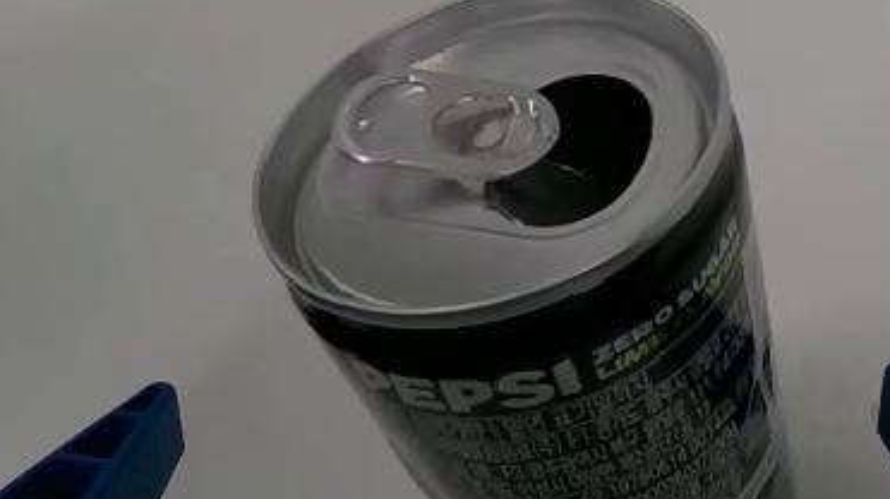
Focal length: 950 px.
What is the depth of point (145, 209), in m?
0.28
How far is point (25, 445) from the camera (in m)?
0.22
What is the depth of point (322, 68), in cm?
31.6
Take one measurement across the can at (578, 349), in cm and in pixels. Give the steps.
Physical span ≈ 4.7 cm
Opposite edges: (406, 464), (754, 233)
Span in pixels = sqrt((754 - 406)^2 + (464 - 233)^2) = 418 px
